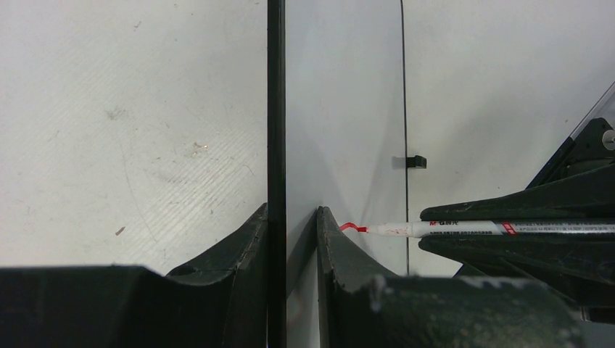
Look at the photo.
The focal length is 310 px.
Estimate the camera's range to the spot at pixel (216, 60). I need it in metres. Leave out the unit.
0.359
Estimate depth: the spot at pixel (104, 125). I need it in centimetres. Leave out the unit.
33.9
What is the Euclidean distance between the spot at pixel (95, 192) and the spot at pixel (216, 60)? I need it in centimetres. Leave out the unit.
19.8
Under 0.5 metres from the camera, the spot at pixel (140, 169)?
Yes
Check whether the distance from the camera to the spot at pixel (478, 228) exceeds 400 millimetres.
No
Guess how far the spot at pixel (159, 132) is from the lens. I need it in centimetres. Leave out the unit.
34.9
